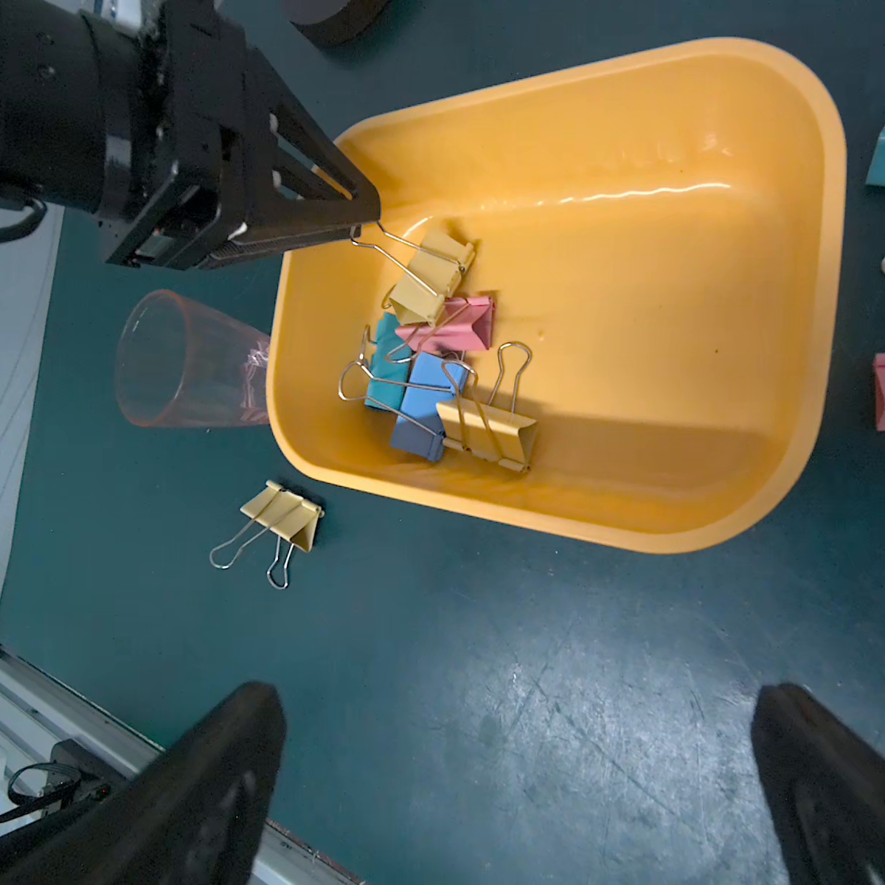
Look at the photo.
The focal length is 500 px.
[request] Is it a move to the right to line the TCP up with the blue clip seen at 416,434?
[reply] no
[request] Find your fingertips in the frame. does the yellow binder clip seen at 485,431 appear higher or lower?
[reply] higher
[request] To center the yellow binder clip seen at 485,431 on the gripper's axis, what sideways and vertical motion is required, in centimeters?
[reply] 1.2 to the left; 2.2 down
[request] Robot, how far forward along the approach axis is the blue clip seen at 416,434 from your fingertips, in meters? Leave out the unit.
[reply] 0.179
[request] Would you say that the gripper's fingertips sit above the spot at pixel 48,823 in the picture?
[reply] yes
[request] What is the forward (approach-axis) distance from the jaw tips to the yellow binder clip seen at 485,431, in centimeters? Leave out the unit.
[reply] 15.9
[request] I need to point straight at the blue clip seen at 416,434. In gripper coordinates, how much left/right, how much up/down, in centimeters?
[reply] 5.1 to the left; 3.4 down
